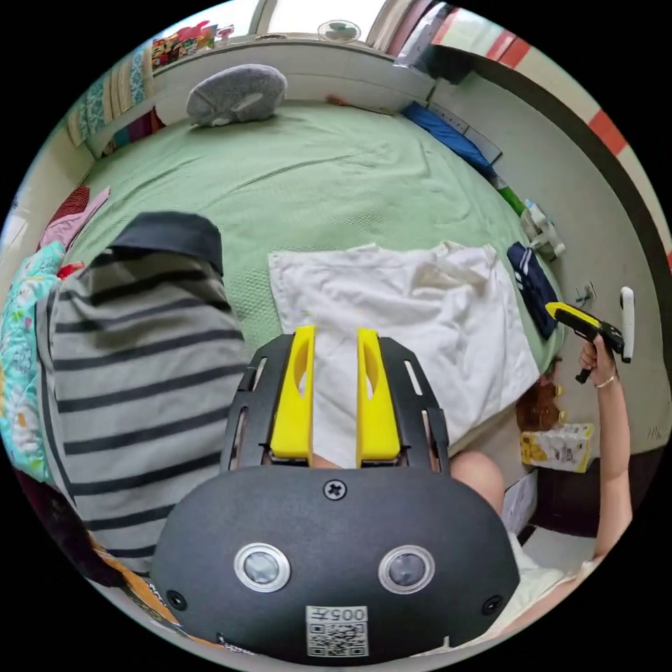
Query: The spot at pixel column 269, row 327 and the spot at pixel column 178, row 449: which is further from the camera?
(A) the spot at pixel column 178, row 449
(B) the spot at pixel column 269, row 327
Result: B
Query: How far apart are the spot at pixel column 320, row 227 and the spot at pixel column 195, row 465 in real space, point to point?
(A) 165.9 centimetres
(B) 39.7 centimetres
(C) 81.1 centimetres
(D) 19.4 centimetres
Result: B
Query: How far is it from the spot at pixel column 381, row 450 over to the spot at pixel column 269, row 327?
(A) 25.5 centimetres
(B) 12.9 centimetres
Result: A
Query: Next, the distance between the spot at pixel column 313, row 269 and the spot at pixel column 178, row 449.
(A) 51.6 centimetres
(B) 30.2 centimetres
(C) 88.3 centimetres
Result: B
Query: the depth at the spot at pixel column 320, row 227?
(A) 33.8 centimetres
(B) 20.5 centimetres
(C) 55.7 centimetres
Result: A
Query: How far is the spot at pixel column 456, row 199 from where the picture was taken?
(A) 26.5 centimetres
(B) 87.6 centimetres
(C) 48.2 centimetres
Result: C
